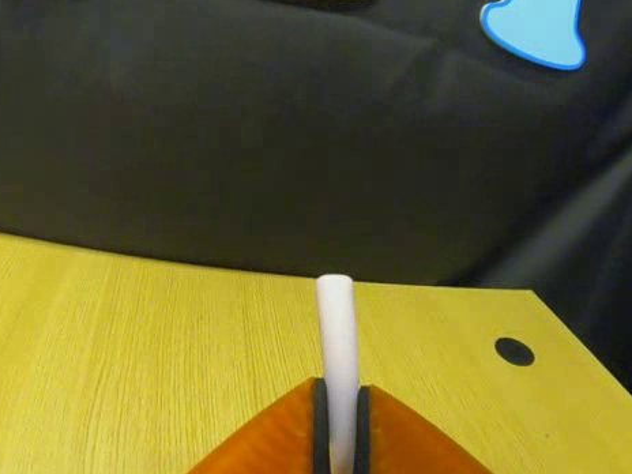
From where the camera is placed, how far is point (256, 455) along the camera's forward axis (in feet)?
0.32

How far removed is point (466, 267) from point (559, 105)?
26.3cm

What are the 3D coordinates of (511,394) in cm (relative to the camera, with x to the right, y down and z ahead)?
(20.2, 19.2, 39.9)

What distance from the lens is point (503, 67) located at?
0.39m

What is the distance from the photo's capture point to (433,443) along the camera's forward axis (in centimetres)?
10.1

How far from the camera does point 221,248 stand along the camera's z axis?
454 mm

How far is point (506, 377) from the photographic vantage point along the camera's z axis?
420 mm

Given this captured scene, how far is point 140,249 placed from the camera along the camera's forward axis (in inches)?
17.04

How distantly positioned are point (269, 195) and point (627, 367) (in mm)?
642

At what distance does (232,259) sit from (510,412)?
0.34 metres

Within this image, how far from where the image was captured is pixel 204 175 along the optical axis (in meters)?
0.40

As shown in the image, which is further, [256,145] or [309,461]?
[256,145]

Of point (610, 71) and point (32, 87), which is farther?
point (610, 71)

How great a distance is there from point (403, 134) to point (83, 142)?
309 mm

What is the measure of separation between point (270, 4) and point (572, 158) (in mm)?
418

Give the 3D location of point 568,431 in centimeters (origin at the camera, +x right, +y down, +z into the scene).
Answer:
(26.2, 24.1, 36.4)

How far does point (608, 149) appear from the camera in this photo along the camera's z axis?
487 millimetres

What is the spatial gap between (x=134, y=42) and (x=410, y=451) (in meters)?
0.37

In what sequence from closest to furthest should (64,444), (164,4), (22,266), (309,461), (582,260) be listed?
1. (309,461)
2. (64,444)
3. (164,4)
4. (22,266)
5. (582,260)

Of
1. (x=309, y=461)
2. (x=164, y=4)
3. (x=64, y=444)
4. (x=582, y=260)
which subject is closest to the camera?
(x=309, y=461)

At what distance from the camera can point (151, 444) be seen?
260mm

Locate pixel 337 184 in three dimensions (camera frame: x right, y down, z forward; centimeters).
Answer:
(2.1, -6.0, 43.7)

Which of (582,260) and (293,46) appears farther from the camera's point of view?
(582,260)
